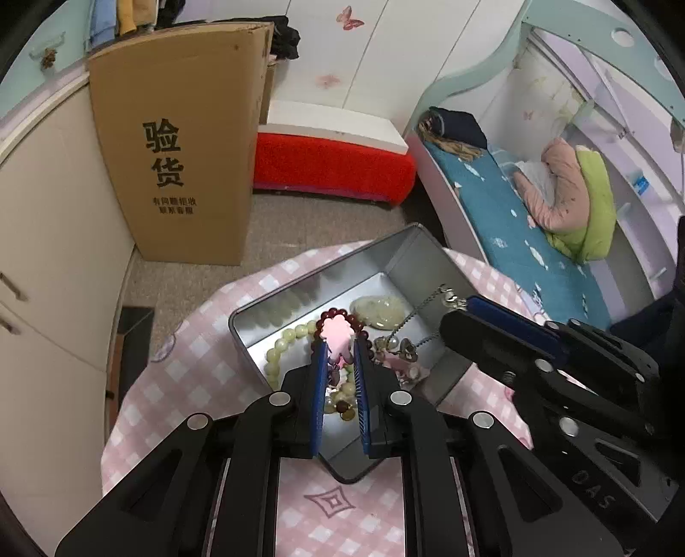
**Calculate the distance from the round bench at (180, 373) to the spot at (309, 483).
(A) 0.08 m (B) 0.11 m (C) 0.17 m (D) 0.05 m**
B

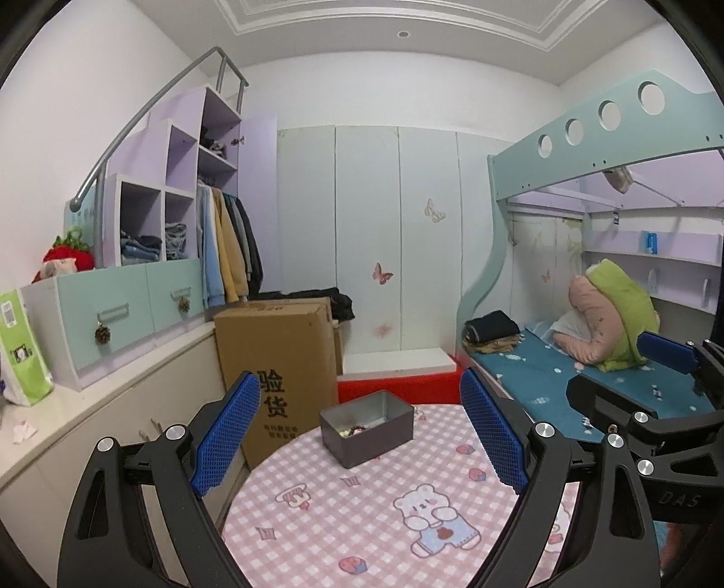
**Calculate the distance from the bunk bed at (565, 375) to the pink checked cloth at (385, 519).
(A) 2.77 m (B) 5.92 m (C) 1.30 m**
C

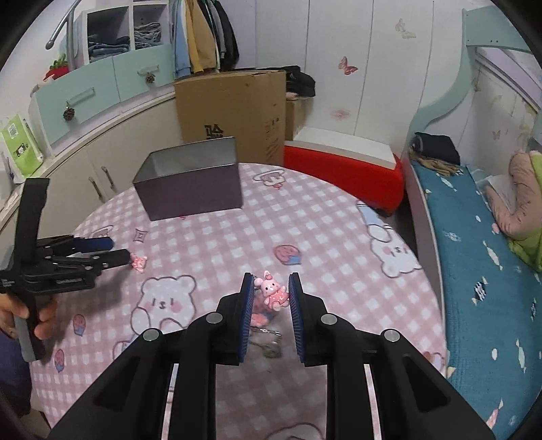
**Calculate the distance from the red stool at (342, 169) to the spot at (316, 267).
(A) 0.31 m (B) 1.07 m (C) 0.58 m (D) 0.17 m**
B

